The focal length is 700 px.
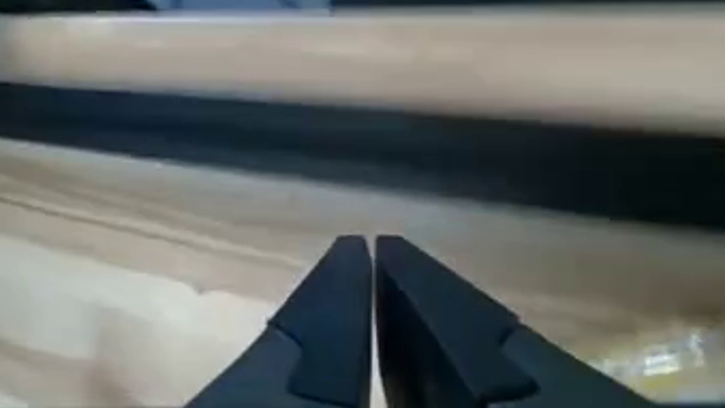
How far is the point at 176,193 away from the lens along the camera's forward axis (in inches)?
8.51

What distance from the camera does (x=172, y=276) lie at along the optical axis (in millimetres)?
217

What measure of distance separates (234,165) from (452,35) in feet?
0.251

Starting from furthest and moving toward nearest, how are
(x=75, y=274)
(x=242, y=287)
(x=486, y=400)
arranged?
1. (x=75, y=274)
2. (x=242, y=287)
3. (x=486, y=400)

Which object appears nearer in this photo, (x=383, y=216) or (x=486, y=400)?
(x=486, y=400)

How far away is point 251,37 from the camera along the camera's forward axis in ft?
0.637

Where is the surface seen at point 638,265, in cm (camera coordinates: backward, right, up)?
(-15.3, 5.8, -1.3)

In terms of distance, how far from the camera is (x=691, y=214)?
0.476ft

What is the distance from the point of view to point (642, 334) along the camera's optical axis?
0.503 feet

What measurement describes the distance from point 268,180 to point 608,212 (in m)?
0.092

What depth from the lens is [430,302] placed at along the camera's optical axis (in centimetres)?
8.2

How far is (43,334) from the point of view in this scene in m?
0.246

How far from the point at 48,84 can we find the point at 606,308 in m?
0.189

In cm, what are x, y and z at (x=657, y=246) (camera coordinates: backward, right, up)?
(-15.1, 6.2, -0.9)

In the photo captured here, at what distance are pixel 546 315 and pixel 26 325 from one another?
188 mm

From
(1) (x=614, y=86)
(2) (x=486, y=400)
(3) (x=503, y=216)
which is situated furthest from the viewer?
(3) (x=503, y=216)

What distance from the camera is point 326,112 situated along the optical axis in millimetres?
178

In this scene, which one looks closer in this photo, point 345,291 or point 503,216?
point 345,291

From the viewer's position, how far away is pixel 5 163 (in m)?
0.258

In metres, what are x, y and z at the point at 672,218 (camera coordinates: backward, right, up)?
(-0.148, 0.063, -0.003)

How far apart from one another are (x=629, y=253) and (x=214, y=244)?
115 millimetres

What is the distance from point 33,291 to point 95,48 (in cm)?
9.3

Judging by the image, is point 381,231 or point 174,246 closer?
point 381,231
